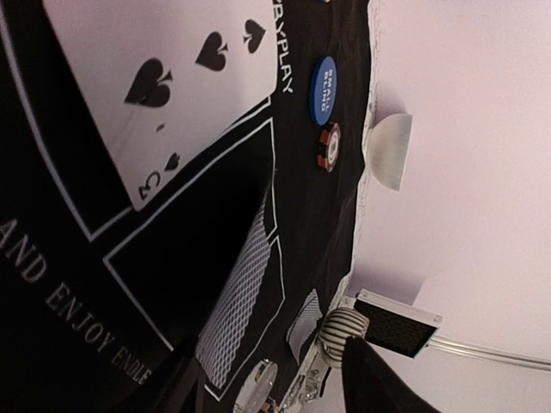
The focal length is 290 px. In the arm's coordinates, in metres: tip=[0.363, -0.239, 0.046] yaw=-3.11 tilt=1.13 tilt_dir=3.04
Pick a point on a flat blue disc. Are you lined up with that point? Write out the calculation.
Flat blue disc: pixel (324, 89)
Where the gripper would land, going straight down: (186, 311)
Offset right in the image ≈ 0.145 m
Offset up in the image ≈ 0.058 m
Image right, in the arm's axes = (cos(yaw), sin(yaw)) = (cos(-3.11), sin(-3.11)) = (-1.000, -0.032)
Image up, in the arm's axes = (-sin(yaw), cos(yaw)) = (0.032, -1.000)
Move = offset right × image right + offset up × image up = 0.145 × (-1.000, -0.032) + 0.058 × (0.032, -1.000) = (-0.143, -0.063) m
Goal = tip + move = (0.363, -0.239) + (-0.143, -0.063) = (0.220, -0.302) m
Distance to move = √((-0.143)² + (-0.063)²) = 0.156 m
Lined up (within 0.02 m)? 0.156 ≥ 0.02, so no
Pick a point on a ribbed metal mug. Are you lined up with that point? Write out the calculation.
Ribbed metal mug: pixel (340, 329)
Where the gripper would land, going straight down: (186, 311)
Offset right in the image ≈ 0.234 m
Offset up in the image ≈ -0.312 m
Image right, in the arm's axes = (cos(yaw), sin(yaw)) = (cos(-3.11), sin(-3.11)) = (-1.000, -0.032)
Image up, in the arm's axes = (-sin(yaw), cos(yaw)) = (0.032, -1.000)
Move = offset right × image right + offset up × image up = 0.234 × (-1.000, -0.032) + (-0.312) × (0.032, -1.000) = (-0.244, 0.305) m
Goal = tip + move = (0.363, -0.239) + (-0.244, 0.305) = (0.119, 0.066) m
Distance to move = √((-0.244)² + 0.305²) = 0.391 m
Lined up (within 0.02 m)? 0.391 ≥ 0.02, so no
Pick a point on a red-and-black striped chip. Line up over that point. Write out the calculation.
Red-and-black striped chip: pixel (328, 146)
Where the gripper would land, going straight down: (186, 311)
Offset right in the image ≈ 0.158 m
Offset up in the image ≈ 0.014 m
Image right, in the arm's axes = (cos(yaw), sin(yaw)) = (cos(-3.11), sin(-3.11)) = (-1.000, -0.032)
Image up, in the arm's axes = (-sin(yaw), cos(yaw)) = (0.032, -1.000)
Move = offset right × image right + offset up × image up = 0.158 × (-1.000, -0.032) + 0.014 × (0.032, -1.000) = (-0.158, -0.019) m
Goal = tip + move = (0.363, -0.239) + (-0.158, -0.019) = (0.205, -0.258) m
Distance to move = √((-0.158)² + (-0.019)²) = 0.159 m
Already lined up (within 0.02 m)? 0.159 ≥ 0.02, so no
